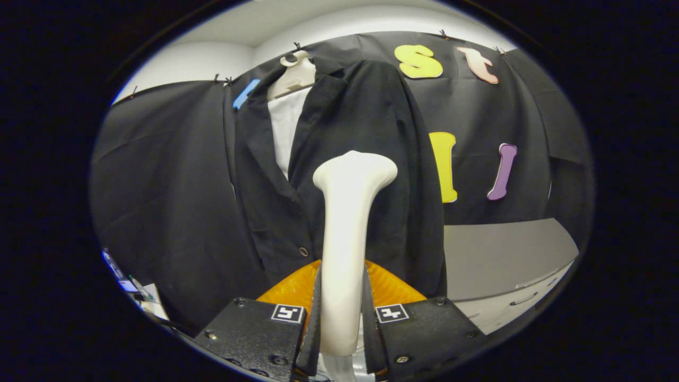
Question: Judging from the image, how far is the pale mannequin at 295,74 from the button at 303,251?
Answer: The distance is about 42.1 centimetres.

Question: What's the distance from my viewpoint to the white garment steamer at 348,233?
Answer: It's roughly 12.1 centimetres from the lens.

Question: Who's farther from the camera here, the dark jacket at 366,122 or pixel 271,186?
Answer: Pixel 271,186 is the farther one.

Question: Let me know the depth of the pale mannequin at 295,74.
Answer: Depth: 27.1 centimetres.

Question: Of the two, pixel 371,95 and the white shirt at 283,127, which is closest to the camera?
Answer: Pixel 371,95 is in front.

